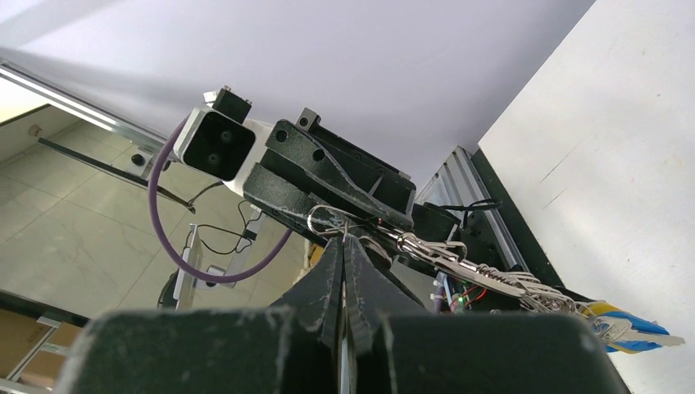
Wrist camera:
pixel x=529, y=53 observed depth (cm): 60
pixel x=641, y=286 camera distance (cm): 29
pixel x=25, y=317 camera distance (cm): 206
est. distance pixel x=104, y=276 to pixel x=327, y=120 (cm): 241
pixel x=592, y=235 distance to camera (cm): 35
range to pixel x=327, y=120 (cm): 70
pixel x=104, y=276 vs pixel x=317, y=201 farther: pixel x=104, y=276
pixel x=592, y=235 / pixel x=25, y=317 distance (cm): 282
